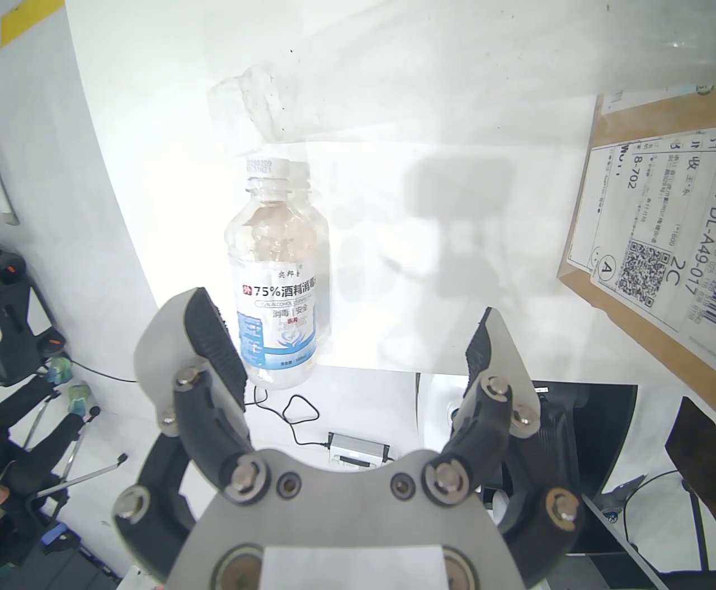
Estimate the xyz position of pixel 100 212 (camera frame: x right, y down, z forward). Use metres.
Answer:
(-0.967, -0.330, 0.983)

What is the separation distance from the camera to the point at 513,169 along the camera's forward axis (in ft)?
0.58

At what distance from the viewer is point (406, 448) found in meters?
1.18

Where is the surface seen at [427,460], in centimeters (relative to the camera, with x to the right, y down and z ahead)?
(1.9, 3.9, 6.3)

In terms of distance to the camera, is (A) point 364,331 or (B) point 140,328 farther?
(B) point 140,328

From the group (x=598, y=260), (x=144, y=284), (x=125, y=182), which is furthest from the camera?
(x=144, y=284)

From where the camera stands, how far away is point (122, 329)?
1.24m

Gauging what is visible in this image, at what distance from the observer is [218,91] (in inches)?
7.49

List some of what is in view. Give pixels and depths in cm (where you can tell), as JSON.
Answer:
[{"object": "clear bottle", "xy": [276, 279]}, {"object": "crumpled plastic wrapper", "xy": [251, 107], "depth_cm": 19.0}]

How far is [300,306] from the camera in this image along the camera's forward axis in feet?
0.67

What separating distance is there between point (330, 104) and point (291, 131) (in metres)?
0.03

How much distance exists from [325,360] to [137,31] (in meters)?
0.32

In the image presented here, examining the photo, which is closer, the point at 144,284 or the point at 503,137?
the point at 503,137

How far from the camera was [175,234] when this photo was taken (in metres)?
0.25

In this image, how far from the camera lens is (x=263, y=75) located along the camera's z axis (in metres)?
0.18

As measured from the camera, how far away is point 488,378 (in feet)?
0.29

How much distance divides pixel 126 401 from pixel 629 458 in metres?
2.20

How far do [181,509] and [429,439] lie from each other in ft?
2.46
